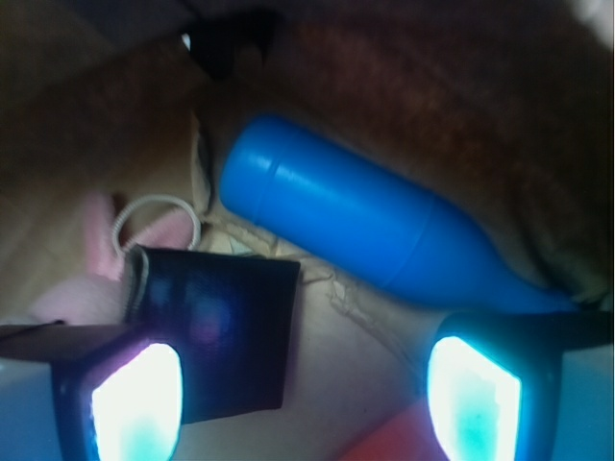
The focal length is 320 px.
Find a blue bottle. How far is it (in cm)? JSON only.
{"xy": [375, 231], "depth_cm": 8.2}
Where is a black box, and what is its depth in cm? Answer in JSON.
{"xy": [216, 331], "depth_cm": 7.9}
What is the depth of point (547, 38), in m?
0.07
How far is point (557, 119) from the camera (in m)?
0.08
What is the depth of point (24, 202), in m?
0.10
